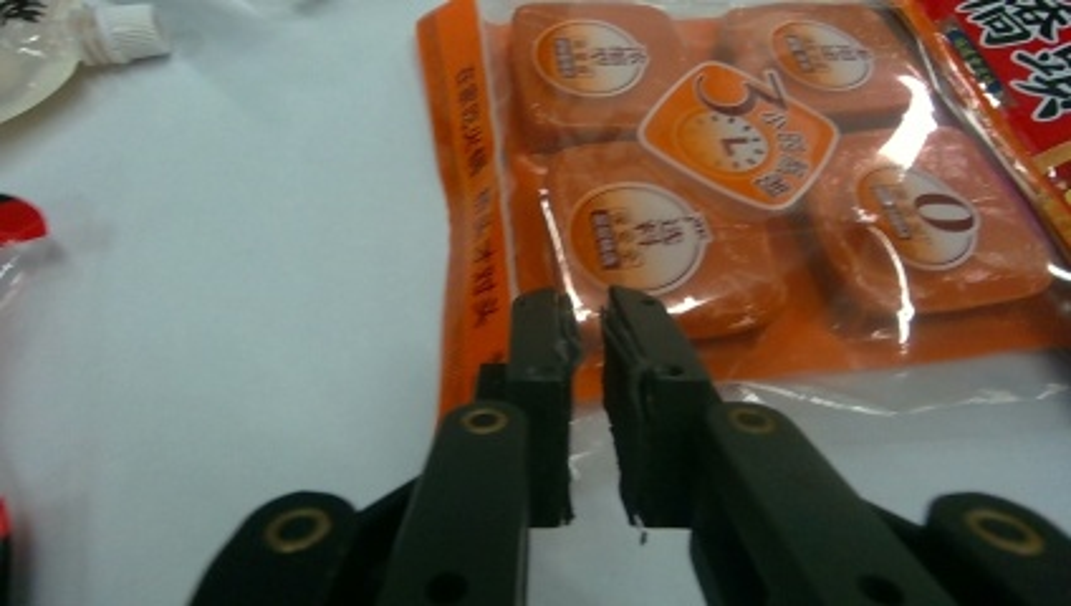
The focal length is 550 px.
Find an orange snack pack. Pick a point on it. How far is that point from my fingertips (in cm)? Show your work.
Where the fingertips would meet: pixel (578, 334), depth ≈ 11.2 cm
Orange snack pack: pixel (708, 162), depth ≈ 15.8 cm
Forward = object depth - fingertip depth = 15.8 - 11.2 = 4.6 cm
Right of the fingertips ≈ 4.1 cm
Down from the fingertips ≈ -4.7 cm
Distance = sqrt(forward^2 + right^2 + down^2) = sqrt(4.6^2 + 4.1^2 + (-4.7)^2) = 7.7 cm
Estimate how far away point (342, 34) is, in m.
0.216
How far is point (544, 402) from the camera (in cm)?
7.8
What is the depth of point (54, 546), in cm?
13.4
